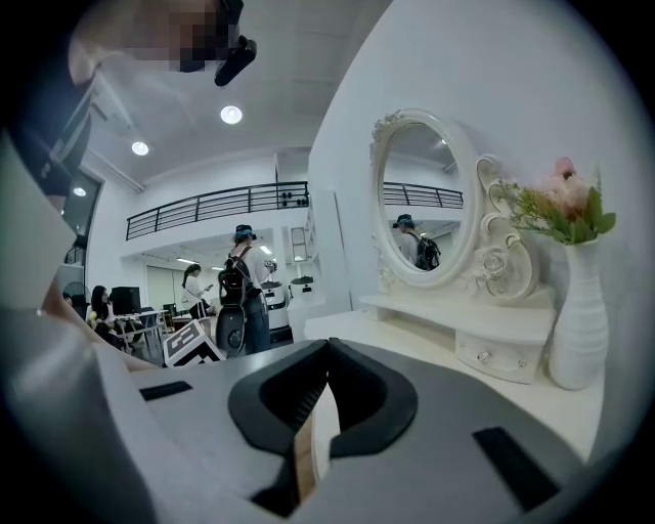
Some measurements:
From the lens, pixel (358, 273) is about 1.18 meters away.
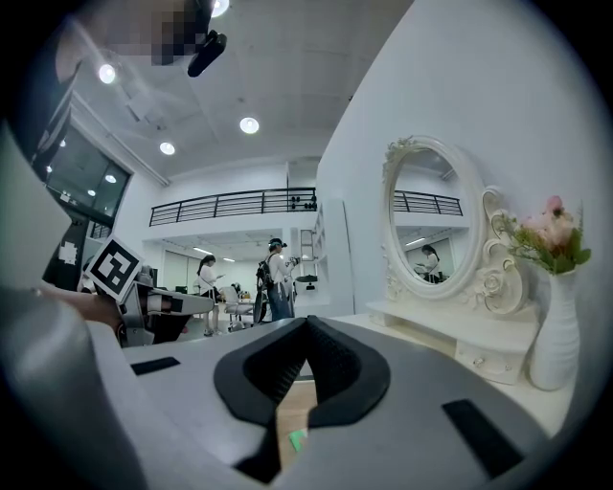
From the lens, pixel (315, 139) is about 3.99 meters away.
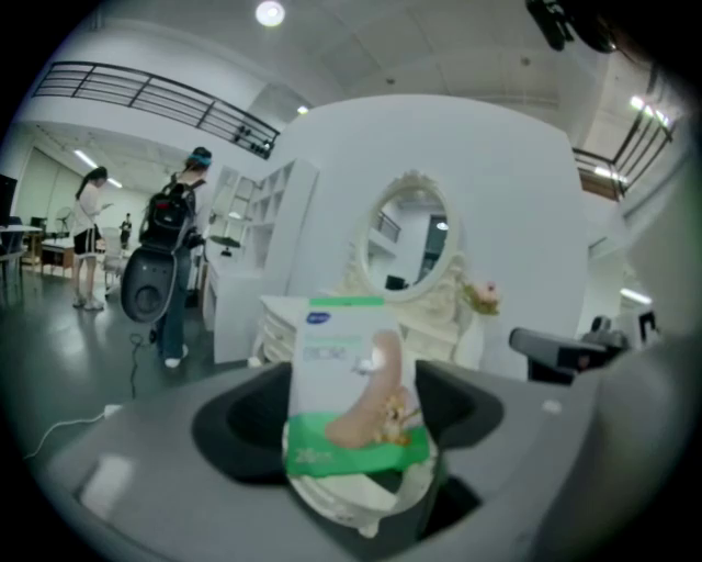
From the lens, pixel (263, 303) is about 0.76 meters away.
